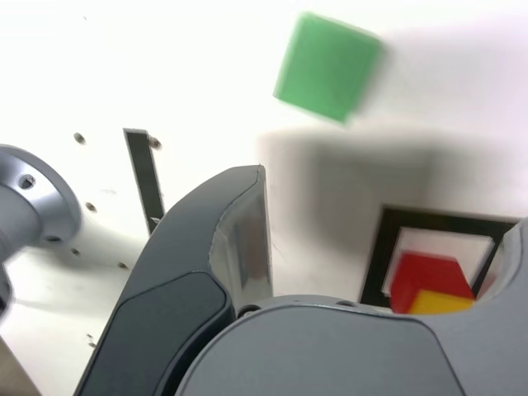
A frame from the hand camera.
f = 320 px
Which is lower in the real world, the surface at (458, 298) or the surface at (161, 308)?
the surface at (458, 298)
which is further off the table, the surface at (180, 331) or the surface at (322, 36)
the surface at (180, 331)
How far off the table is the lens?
20 cm
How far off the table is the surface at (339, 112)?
4 cm
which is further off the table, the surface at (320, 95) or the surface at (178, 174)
the surface at (320, 95)
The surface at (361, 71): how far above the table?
4 cm
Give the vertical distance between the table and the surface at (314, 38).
4 cm
